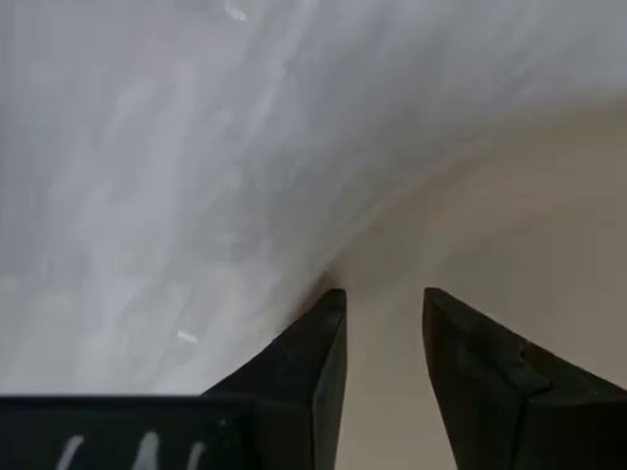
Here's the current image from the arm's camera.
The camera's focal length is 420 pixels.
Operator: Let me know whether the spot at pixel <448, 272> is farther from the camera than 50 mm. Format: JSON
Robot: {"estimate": true}
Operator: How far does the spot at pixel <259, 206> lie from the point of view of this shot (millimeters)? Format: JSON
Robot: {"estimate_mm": 120}
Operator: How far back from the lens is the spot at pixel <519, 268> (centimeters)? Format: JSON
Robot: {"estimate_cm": 11.6}
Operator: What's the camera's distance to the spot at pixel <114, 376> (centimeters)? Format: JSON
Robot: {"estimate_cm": 14.1}
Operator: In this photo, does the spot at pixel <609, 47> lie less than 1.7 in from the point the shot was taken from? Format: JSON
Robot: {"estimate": false}
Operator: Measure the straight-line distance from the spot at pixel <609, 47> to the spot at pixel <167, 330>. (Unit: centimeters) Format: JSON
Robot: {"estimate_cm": 14.6}
